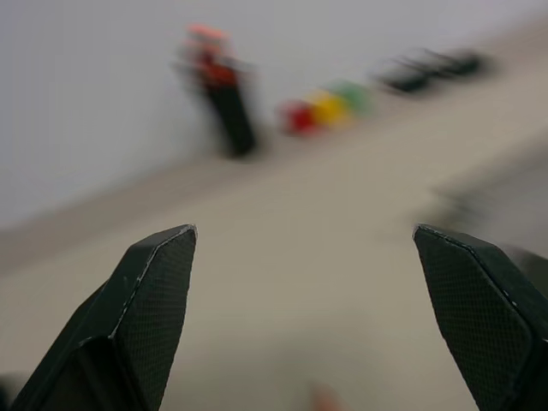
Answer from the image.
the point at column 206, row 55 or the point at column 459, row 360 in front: point at column 459, row 360
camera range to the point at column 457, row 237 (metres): 0.082
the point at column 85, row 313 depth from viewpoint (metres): 0.061
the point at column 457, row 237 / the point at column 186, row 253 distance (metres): 0.072
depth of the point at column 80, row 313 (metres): 0.061
